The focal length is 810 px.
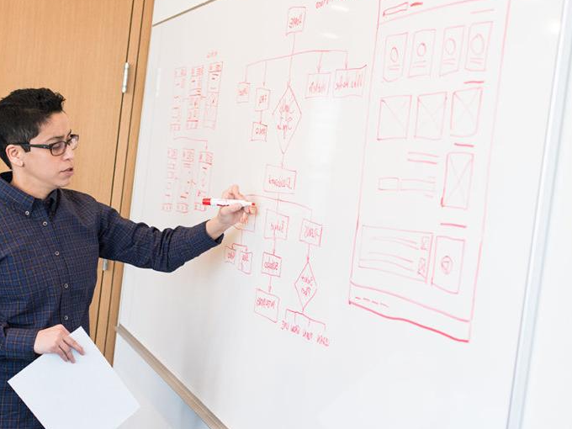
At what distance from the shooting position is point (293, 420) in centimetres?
178

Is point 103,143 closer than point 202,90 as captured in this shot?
No

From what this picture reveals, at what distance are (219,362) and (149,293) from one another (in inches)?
32.8

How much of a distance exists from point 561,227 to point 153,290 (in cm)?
200

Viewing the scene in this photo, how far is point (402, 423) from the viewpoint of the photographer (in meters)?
1.38

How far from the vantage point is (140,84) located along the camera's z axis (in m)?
3.48

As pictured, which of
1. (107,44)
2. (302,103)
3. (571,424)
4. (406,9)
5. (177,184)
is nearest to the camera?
(571,424)

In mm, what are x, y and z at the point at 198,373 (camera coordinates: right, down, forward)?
(-255, 464, 2349)

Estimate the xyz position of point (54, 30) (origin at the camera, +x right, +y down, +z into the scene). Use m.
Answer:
(-0.97, -0.77, 3.35)

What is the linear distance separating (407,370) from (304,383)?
40cm

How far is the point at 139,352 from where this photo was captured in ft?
9.76

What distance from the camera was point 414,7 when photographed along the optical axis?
4.80 feet

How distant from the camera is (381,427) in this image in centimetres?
145

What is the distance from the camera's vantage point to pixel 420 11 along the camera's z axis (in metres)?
1.44

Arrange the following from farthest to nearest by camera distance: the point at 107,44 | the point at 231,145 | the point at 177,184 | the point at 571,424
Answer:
the point at 107,44
the point at 177,184
the point at 231,145
the point at 571,424

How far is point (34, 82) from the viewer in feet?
10.9

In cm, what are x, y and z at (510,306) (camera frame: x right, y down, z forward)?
(32, 13, 117)

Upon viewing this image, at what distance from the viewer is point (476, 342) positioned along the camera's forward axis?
123 cm

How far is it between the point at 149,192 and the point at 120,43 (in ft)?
2.44

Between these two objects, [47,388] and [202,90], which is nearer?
[47,388]

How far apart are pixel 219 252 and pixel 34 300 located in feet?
1.71

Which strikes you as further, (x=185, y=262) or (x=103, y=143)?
(x=103, y=143)

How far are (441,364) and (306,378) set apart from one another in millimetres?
483
